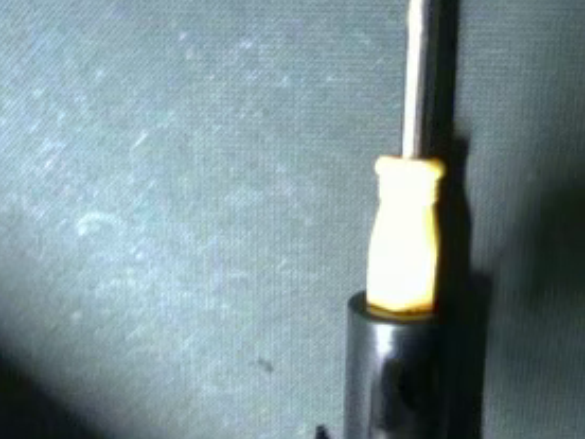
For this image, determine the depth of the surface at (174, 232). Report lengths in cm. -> 13.0 cm from the camera.
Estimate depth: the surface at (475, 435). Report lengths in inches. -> It's about 5.0 in away.
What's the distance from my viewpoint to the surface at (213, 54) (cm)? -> Depth: 12.1 cm.
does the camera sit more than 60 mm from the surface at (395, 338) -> Yes
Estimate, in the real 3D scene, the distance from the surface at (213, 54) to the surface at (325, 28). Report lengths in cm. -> Straight line: 1.9 cm.
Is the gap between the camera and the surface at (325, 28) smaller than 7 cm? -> No
